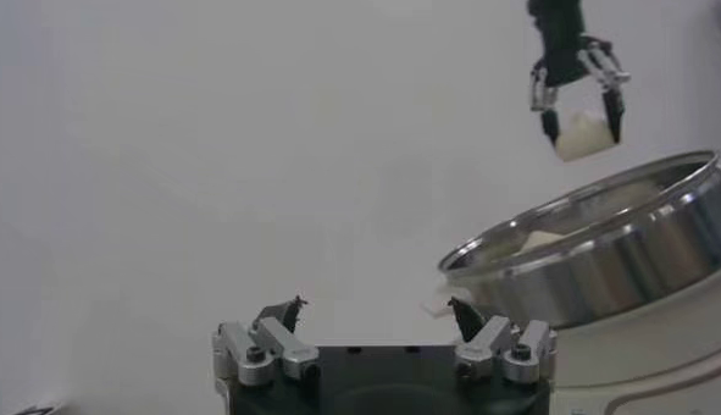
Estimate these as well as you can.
Looking through the camera, point (598, 73) is about 44.7 centimeters away.
distance from point (121, 265) to point (504, 299) is roughly 60.2 centimeters
Straight-line distance, point (598, 73) to point (305, 233): 48.8 centimeters.
Point (26, 71) is at a depth of 64.8 centimeters.
